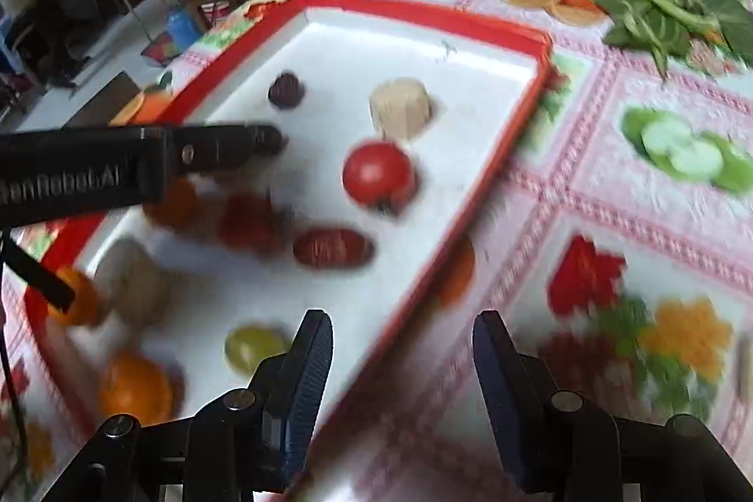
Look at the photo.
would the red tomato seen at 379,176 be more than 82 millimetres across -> Nope.
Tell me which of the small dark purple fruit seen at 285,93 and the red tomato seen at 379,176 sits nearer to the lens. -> The red tomato is in front.
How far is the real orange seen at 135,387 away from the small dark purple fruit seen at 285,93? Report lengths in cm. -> I'd say 18.1 centimetres.
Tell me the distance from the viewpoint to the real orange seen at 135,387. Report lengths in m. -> It's roughly 0.136 metres from the lens.
